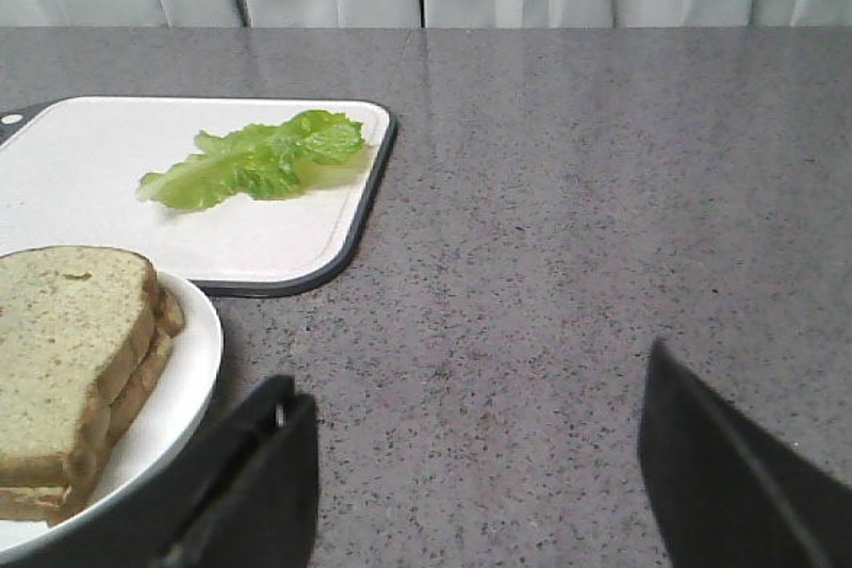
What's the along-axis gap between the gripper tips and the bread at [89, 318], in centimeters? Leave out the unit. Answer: 21.2
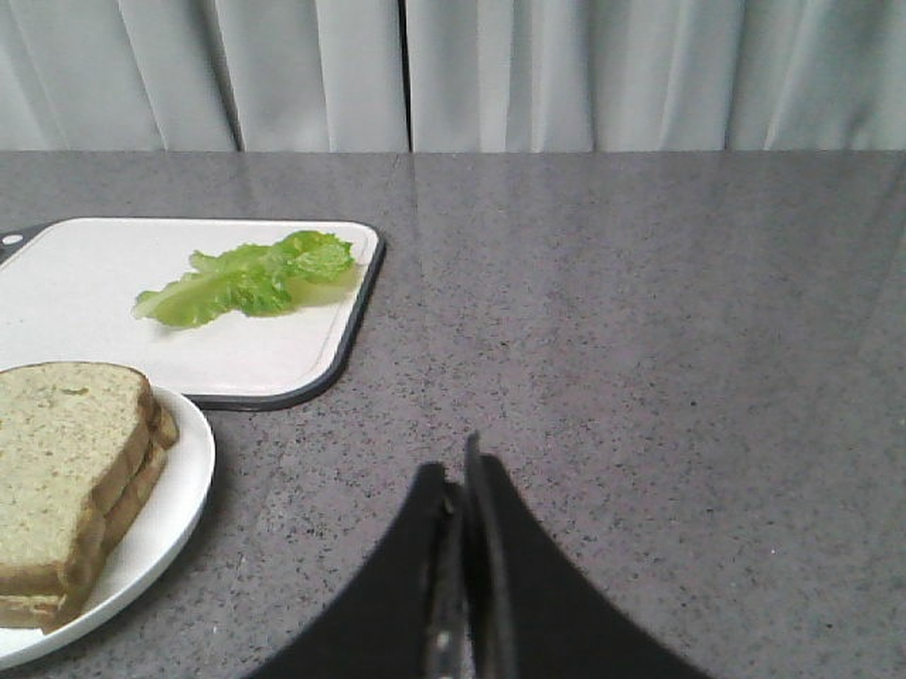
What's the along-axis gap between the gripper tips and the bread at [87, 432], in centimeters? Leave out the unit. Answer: 20.9
